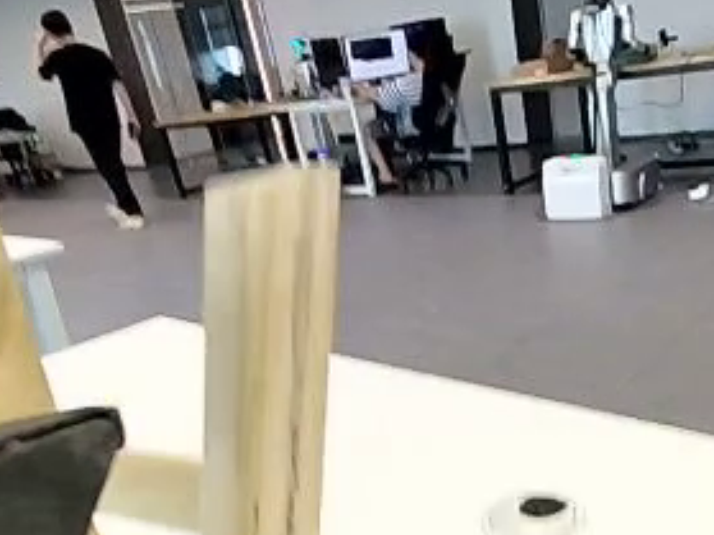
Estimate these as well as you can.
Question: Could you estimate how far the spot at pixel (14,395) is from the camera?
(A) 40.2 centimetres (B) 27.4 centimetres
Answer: B

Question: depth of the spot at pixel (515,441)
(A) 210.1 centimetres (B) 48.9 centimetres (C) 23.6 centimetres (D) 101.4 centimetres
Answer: B

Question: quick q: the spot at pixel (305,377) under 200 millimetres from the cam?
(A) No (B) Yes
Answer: A

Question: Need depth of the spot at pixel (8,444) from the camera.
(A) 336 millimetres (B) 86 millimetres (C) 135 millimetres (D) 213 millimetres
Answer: B

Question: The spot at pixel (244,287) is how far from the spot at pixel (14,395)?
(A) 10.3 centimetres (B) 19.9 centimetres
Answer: A

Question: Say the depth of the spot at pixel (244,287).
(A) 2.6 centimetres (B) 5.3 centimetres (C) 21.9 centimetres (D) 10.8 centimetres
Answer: C

